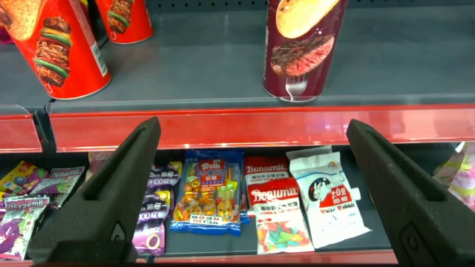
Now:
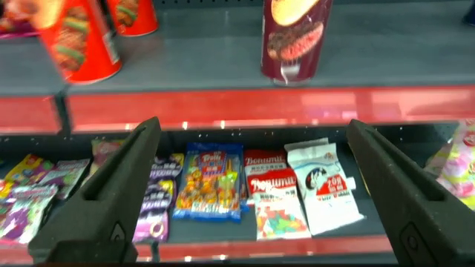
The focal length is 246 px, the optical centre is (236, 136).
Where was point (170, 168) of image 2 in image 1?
[168, 177]
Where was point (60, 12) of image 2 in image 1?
[38, 23]
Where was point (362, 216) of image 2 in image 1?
[368, 230]
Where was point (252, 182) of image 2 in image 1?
[253, 192]
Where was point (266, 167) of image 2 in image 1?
[267, 176]
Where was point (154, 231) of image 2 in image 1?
[150, 244]
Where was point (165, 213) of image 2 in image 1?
[162, 225]
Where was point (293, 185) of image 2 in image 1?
[295, 196]
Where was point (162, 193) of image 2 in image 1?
[159, 204]
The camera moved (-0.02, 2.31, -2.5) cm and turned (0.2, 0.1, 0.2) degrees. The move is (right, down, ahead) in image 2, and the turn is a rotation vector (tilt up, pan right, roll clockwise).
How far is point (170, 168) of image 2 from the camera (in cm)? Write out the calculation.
Match in image 1: (168, 177)
Lens distortion: small
Without the rotation = (168, 177) rotated by (-0.2, -0.1, -0.2) degrees = (168, 178)
Parallax in y = 178 − 168 = 10 px
Pixels from centre = 178 − 136 = 42 px
Depth = (focal length × move down − pixels from centre × move ahead) / parallax = (246 × 2.31 − 42 × (-2.5)) / 10 = (568.26 − (-105)) / 10 = 673.26 / 10 = 67.3 cm
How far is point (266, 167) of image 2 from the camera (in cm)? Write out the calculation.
Match in image 1: (267, 176)
Lens distortion: small
Without the rotation = (267, 176) rotated by (-0.2, -0.1, -0.2) degrees = (267, 177)
Parallax in y = 177 − 167 = 10 px
Pixels from centre = 177 − 136 = 41 px
Depth = (focal length × move down − pixels from centre × move ahead) / parallax = (246 × 2.31 − 41 × (-2.5)) / 10 = (568.26 − (-102.5)) / 10 = 670.76 / 10 = 67.1 cm
